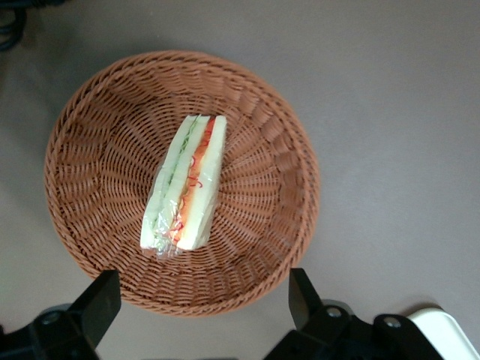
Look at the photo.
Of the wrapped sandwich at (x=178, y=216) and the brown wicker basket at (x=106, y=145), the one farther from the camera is the brown wicker basket.
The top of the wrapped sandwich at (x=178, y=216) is 13.3 cm above the work surface.
